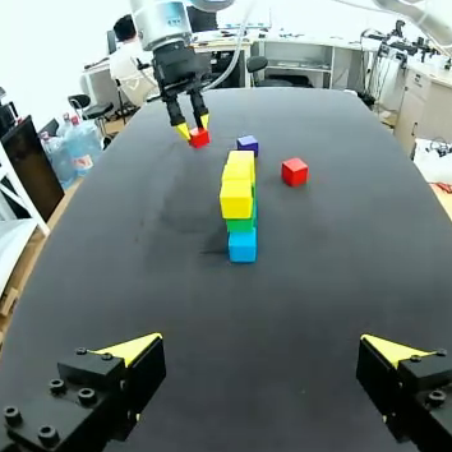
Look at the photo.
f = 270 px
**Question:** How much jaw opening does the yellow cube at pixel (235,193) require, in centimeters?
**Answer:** 3.3

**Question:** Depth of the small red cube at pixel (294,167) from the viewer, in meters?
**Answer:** 0.410

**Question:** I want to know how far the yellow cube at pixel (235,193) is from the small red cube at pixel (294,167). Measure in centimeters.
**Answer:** 16.9

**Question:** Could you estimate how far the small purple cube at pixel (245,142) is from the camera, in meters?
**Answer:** 0.463

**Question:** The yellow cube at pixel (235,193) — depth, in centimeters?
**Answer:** 27.6

